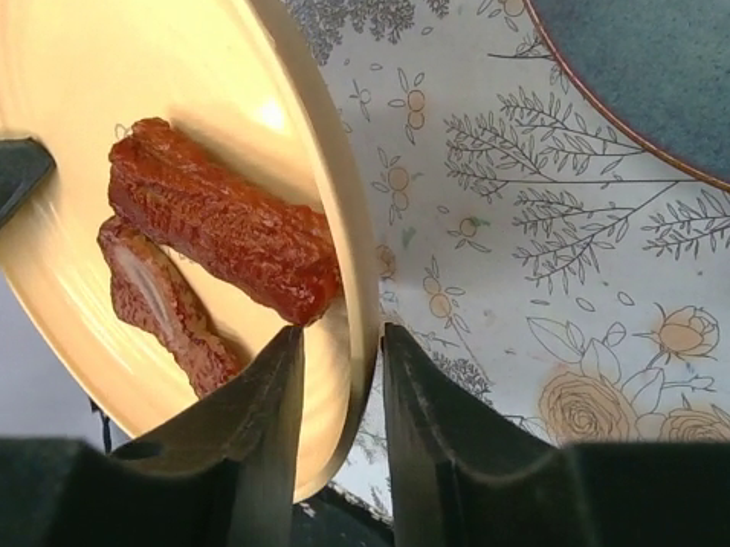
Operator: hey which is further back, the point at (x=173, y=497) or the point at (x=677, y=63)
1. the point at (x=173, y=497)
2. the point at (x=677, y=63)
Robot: 2. the point at (x=677, y=63)
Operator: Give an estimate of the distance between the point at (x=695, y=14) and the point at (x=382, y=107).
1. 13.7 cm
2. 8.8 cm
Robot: 1. 13.7 cm
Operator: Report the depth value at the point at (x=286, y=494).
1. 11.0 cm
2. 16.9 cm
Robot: 1. 11.0 cm
